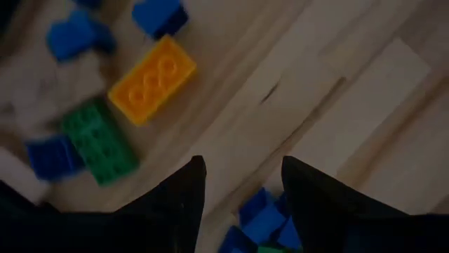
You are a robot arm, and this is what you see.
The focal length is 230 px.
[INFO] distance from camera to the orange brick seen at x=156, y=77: 16.8 centimetres.
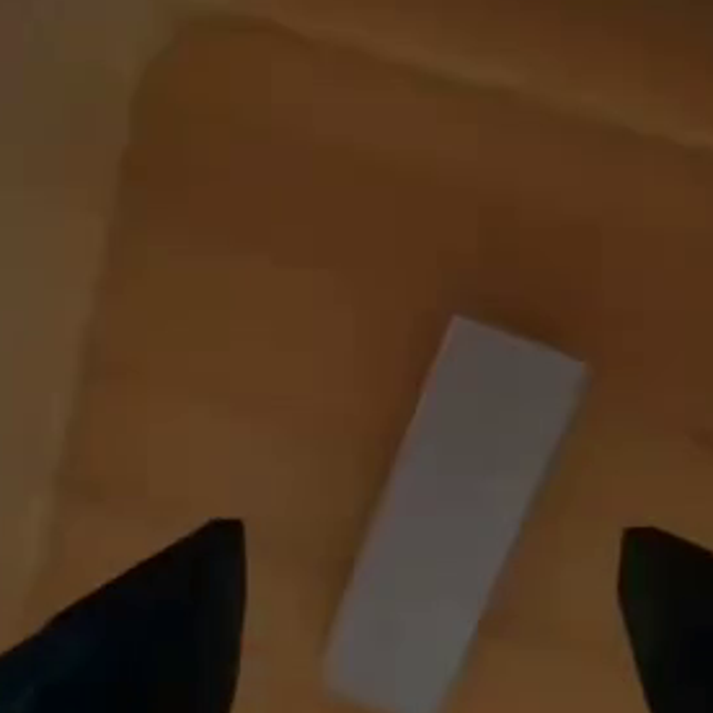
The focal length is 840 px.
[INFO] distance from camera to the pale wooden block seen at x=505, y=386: 14.8 centimetres.
